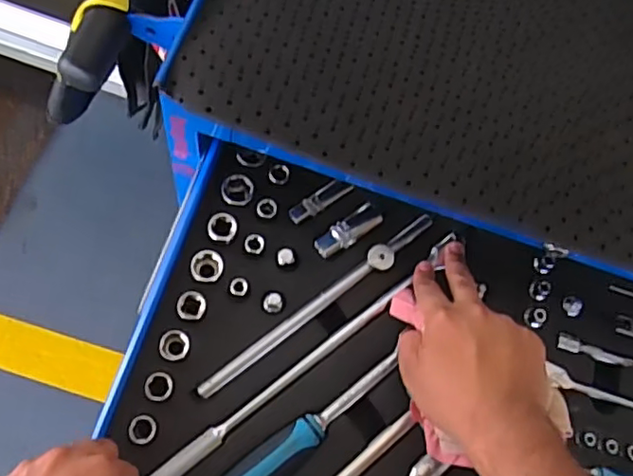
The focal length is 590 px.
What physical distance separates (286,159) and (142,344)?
0.195 meters

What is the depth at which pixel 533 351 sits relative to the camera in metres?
0.424

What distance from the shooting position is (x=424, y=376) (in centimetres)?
42.3

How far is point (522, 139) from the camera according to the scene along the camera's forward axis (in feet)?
1.565

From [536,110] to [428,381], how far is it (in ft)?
0.792

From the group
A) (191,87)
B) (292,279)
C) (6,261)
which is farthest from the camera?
(6,261)

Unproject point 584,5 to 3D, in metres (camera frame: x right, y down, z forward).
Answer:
(0.238, -0.207, 0.522)

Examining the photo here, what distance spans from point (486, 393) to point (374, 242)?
0.556 ft

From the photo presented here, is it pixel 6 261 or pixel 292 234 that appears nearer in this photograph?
pixel 292 234

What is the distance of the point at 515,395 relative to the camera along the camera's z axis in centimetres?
39.3

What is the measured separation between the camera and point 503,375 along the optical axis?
0.401 metres

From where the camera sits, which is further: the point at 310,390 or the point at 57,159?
the point at 57,159

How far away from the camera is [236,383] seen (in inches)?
18.32

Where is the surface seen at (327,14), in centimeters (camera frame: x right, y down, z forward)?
(0.9, -18.7, 48.9)

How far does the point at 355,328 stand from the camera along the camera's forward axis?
492 millimetres

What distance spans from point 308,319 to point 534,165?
220 millimetres

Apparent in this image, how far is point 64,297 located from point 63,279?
42 millimetres

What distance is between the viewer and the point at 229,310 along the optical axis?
0.479m

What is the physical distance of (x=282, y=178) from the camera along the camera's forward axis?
513 mm

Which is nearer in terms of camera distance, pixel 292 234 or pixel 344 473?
pixel 344 473

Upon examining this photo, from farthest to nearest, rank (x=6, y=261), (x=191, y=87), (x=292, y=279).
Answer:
(x=6, y=261) → (x=292, y=279) → (x=191, y=87)

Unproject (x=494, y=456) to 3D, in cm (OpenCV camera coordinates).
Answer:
(11.0, 13.5, 36.8)

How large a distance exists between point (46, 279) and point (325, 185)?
1.055 m
